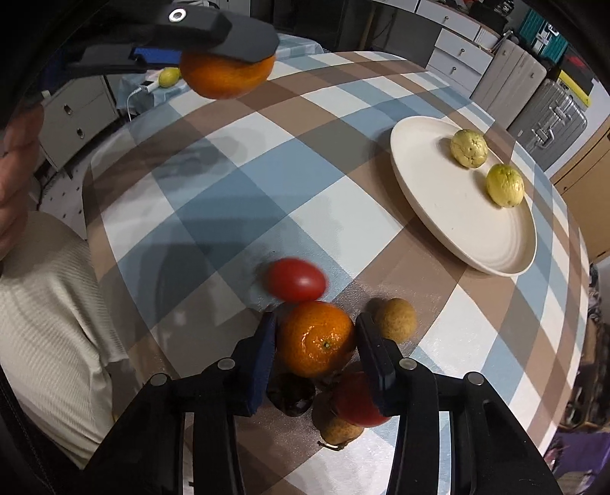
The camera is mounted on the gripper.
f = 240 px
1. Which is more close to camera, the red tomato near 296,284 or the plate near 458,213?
the red tomato
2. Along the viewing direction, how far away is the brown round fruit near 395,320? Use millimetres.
Approximately 127 millimetres.
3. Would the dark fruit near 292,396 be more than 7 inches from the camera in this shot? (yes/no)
no
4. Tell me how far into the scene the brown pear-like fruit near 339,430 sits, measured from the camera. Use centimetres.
I'd say 9.8 centimetres.
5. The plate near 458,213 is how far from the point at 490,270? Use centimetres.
~7.2 centimetres
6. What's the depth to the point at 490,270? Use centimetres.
15.1 centimetres, roughly.
